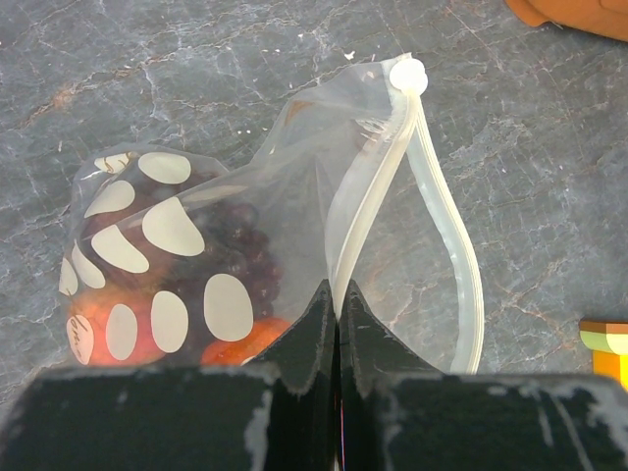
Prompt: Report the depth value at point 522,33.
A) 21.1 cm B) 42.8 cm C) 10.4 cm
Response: B

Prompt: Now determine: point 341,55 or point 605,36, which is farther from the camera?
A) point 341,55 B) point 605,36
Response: B

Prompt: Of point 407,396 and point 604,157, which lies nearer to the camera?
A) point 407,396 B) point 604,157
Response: A

